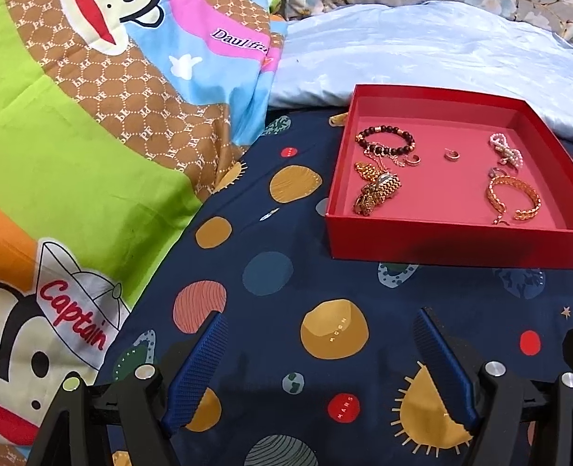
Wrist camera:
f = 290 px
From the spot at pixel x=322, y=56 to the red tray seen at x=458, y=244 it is 430 mm.
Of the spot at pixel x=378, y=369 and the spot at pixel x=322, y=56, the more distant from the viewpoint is the spot at pixel x=322, y=56.
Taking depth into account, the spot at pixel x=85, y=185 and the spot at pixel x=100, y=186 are 15 mm apart.
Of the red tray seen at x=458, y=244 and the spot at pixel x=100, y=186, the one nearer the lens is the red tray seen at x=458, y=244.
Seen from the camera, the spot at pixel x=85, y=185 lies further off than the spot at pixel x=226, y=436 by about 60 mm.
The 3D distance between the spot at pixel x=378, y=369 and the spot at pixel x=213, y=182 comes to 273 mm.
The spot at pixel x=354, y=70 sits 388 mm from the camera.
